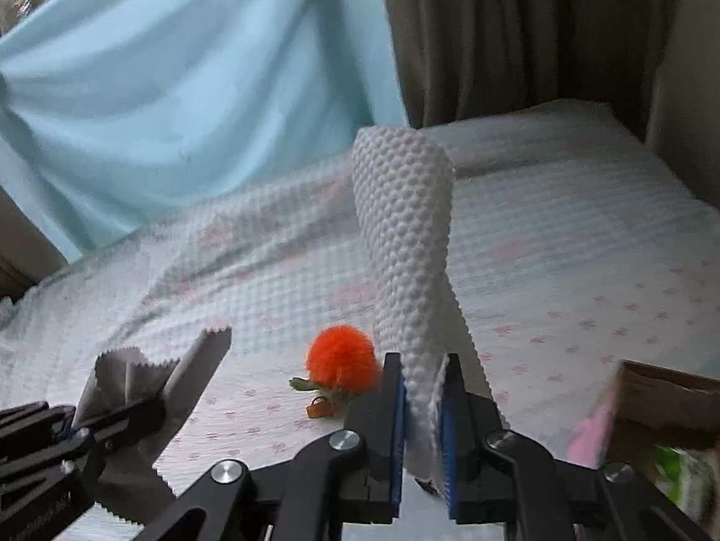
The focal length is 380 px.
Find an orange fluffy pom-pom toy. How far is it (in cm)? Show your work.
Position in the image: (343, 361)
Endpoints: (338, 390), (352, 326)
Apparent size = √((352 − 338)² + (390 − 326)²) = 66 px
True size ≈ 6.3 cm
Distance = focal length × true size / apparent size = 380 × 6.3 / 66 = 36.3 cm
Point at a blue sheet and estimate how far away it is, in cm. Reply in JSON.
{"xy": [226, 53], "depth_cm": 64.7}
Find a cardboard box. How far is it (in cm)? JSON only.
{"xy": [653, 407], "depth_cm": 26.9}
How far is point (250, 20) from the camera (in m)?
0.615
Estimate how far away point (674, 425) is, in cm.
27.3
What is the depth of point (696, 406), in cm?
24.5
